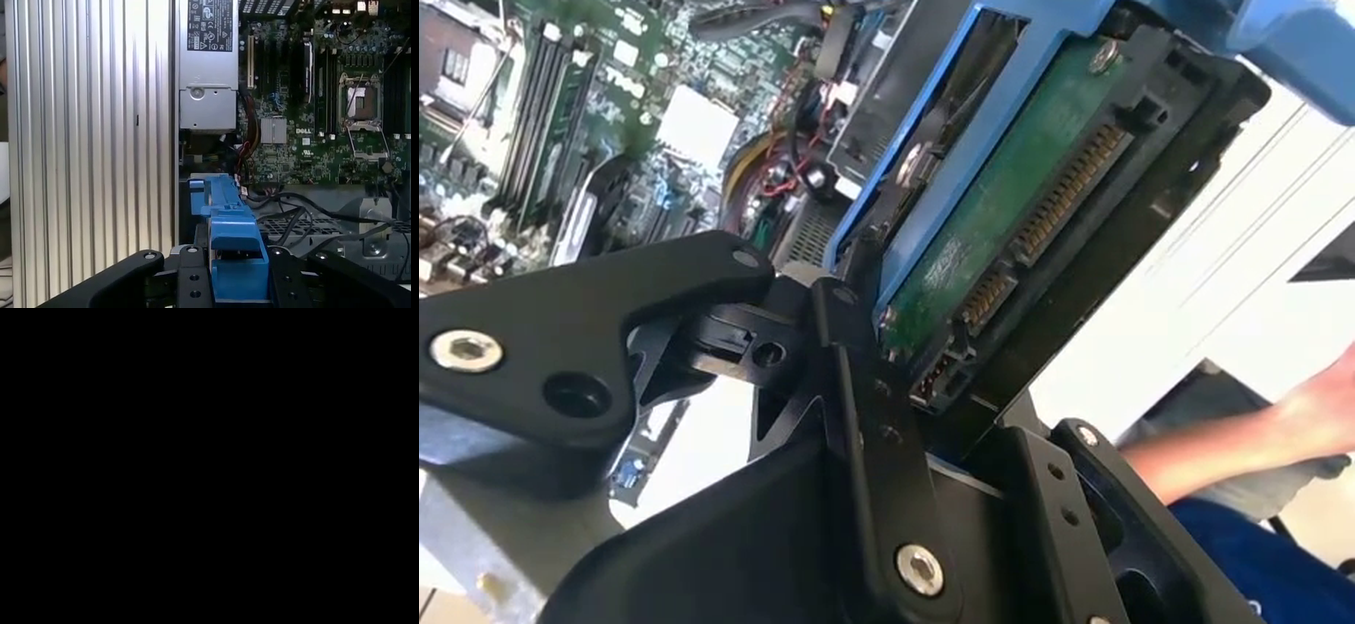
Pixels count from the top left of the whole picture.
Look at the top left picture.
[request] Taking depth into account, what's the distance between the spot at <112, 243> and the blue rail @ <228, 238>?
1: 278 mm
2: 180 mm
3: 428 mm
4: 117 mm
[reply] 3
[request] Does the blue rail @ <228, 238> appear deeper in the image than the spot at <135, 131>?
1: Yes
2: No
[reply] 2
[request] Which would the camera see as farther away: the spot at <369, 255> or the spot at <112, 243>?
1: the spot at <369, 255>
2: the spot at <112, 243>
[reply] 2
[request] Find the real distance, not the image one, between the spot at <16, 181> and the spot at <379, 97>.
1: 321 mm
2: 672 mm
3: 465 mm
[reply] 2
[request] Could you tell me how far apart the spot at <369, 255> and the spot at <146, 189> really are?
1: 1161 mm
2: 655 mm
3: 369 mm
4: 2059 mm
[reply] 3
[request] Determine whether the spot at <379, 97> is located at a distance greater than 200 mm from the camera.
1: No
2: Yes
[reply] 2
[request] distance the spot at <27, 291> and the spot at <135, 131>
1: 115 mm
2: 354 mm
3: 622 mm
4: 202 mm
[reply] 2
